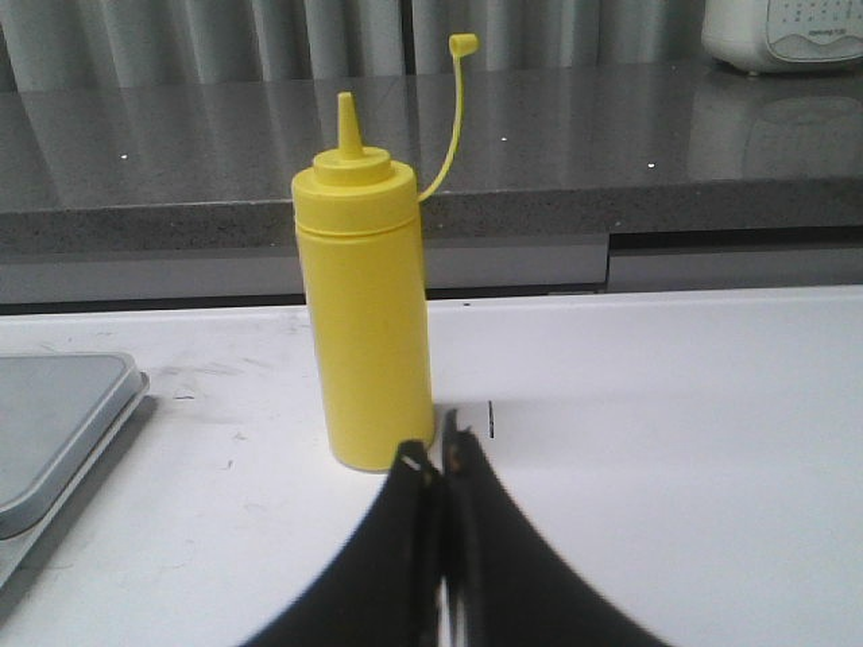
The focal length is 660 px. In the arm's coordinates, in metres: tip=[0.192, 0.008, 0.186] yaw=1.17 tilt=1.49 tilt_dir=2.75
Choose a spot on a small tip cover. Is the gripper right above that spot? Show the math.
Small tip cover: at (463, 45)
Spot straight below the gripper: below the picture
Gap right in the picture ≈ 0.019 m
Gap up in the picture ≈ 0.255 m
Picture right, in the arm's axes = (cos(yaw), sin(yaw)) = (cos(1.17), sin(1.17)) = (0.390, 0.921)
Picture up, in the arm's axes = (-sin(yaw), cos(yaw)) = (-0.921, 0.390)
Move = gap right * picture right + gap up * picture up = 0.019 * (0.390, 0.921) + 0.255 * (-0.921, 0.390) = (-0.227, 0.117) m
New position = tip + move = (0.192, 0.008) + (-0.227, 0.117) = (-0.035, 0.125) m
Distance to move = sqrt((-0.227)^2 + 0.117^2) = 0.255 m
Lined up (within 0.02 m)? 0.255 >= 0.02, so no
